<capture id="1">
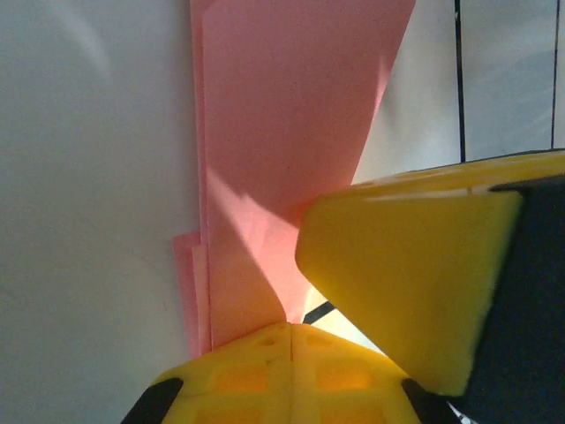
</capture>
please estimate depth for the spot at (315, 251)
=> Looks like 7.4cm.
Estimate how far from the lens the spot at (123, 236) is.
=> Estimated at 6.8cm.
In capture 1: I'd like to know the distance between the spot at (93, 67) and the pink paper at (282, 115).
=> Just about 4.0cm.
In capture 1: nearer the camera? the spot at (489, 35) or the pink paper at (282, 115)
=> It looks like the pink paper at (282, 115) is nearer.
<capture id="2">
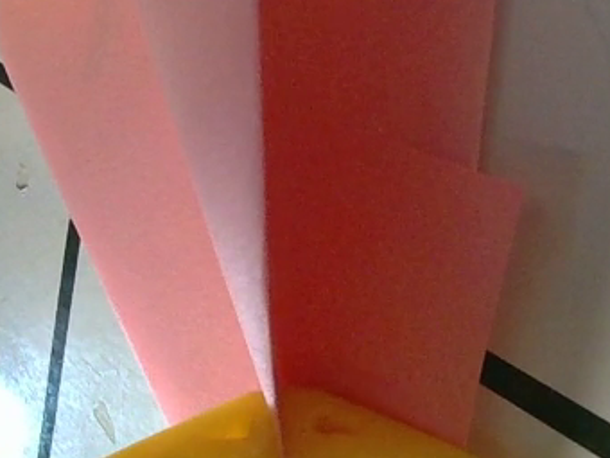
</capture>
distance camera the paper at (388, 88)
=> 7.9cm, roughly.
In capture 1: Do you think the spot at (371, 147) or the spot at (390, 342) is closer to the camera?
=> The spot at (390, 342) is closer.
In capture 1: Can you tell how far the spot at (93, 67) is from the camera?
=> Maybe 6.1cm.
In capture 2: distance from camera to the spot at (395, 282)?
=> It's roughly 8.4cm from the lens.
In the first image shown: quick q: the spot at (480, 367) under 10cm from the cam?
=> Yes.
